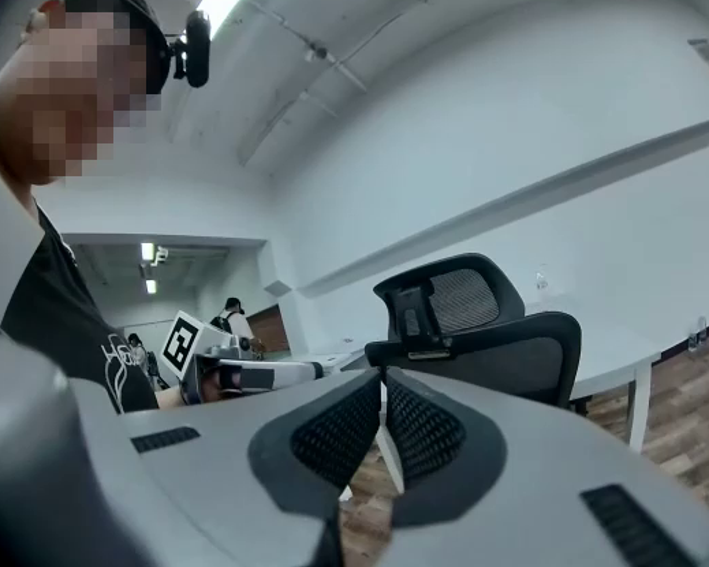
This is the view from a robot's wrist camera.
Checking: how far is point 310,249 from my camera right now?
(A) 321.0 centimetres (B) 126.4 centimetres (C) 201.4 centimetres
(C)
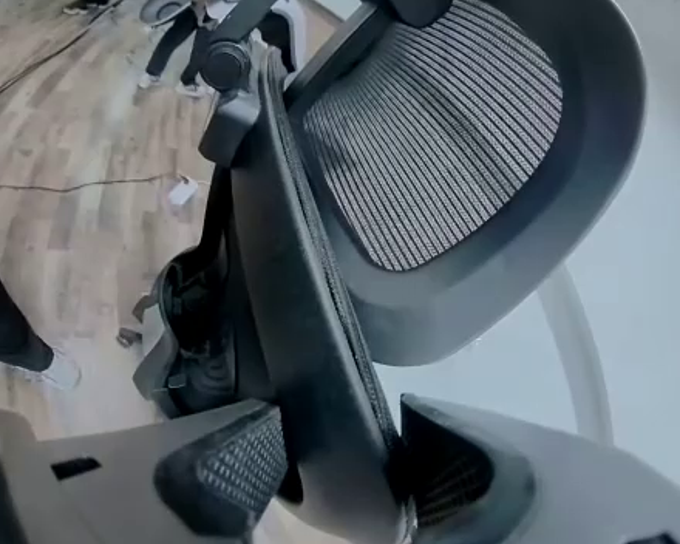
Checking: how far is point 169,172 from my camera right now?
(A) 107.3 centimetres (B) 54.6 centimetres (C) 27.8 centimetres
(A)
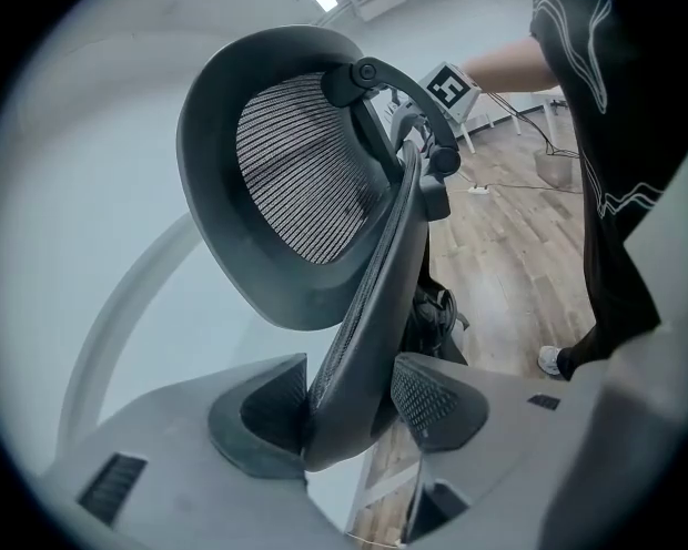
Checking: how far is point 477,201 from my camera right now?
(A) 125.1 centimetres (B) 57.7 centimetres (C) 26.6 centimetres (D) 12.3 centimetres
(A)
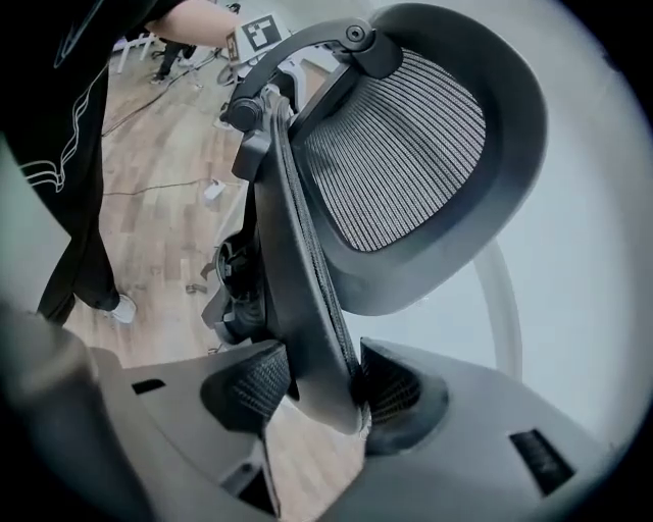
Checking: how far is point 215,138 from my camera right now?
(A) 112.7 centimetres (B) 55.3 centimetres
(A)
